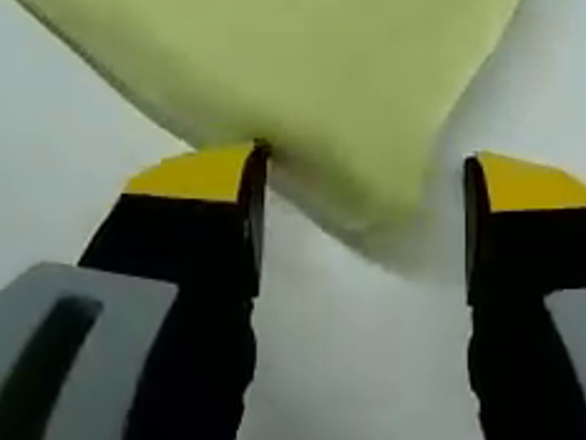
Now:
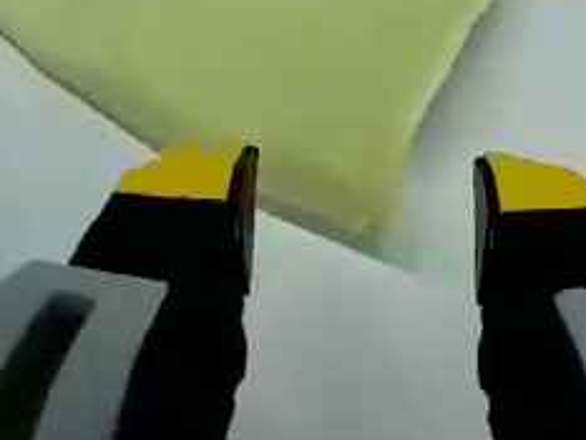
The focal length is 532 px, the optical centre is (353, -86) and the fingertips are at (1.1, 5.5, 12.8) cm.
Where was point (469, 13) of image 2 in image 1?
out of view
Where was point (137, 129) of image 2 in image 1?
[127, 81]
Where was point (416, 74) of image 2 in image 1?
[457, 42]
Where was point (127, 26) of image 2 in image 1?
out of view
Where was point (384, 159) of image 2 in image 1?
[410, 135]
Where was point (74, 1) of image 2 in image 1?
out of view
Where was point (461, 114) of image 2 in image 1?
[504, 89]
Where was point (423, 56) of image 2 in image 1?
[466, 22]
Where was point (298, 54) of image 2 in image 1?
[317, 2]
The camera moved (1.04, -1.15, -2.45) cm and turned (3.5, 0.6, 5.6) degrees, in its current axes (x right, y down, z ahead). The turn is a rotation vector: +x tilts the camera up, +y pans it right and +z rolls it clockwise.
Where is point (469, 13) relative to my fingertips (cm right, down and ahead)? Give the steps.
Same point in image 1: out of view, so can't triangulate
Depth by eye ≈ 18.0 cm
Right of the camera ≈ 4.0 cm
Down from the camera ≈ 3.5 cm
Offset = (right, down, depth) - fingertips = (4.0, 3.5, 18.0) - (1.1, 5.5, 12.8) = (2.9, -2.0, 5.2) cm
Between the fingers? no
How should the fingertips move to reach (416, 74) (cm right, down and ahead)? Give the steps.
Same point in image 1: (457, 42)
Lens distortion: small
Corrected for the turn = (457, 42) rotated by (-3.5, -0.6, -5.6) degrees = (467, 66)
Parallax in x = 467 - 416 = 51 px
Pixels from centre = 467 - 353 = 114 px
Depth = (focal length * move right - pixels from centre * move ahead) / parallax = (532 * 1.04 - 114 * (-2.45)) / 51 = (553.28 - (-279.3)) / 51 = 832.58 / 51 = 16.3 cm
Right of the camera ≈ 2.0 cm
Down from the camera ≈ 5.1 cm
Offset = (right, down, depth) - fingertips = (2.0, 5.1, 16.3) - (1.1, 5.5, 12.8) = (0.9, -0.4, 3.5) cm
Between the fingers? no
